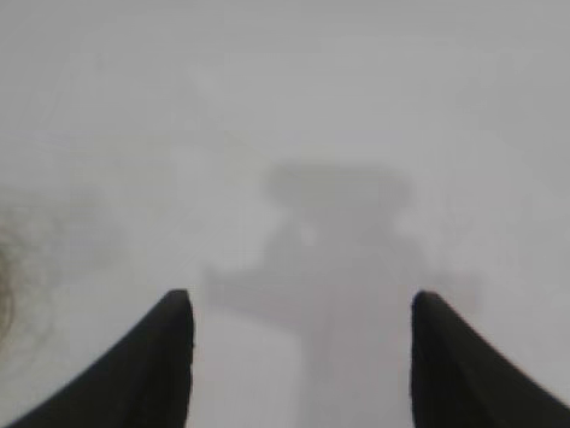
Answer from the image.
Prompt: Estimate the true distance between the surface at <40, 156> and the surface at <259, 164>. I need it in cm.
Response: approximately 14.2 cm

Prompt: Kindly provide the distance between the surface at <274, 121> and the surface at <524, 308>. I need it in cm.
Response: approximately 20.7 cm

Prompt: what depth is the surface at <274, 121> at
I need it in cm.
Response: approximately 41.2 cm

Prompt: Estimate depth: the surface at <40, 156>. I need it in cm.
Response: approximately 40.9 cm

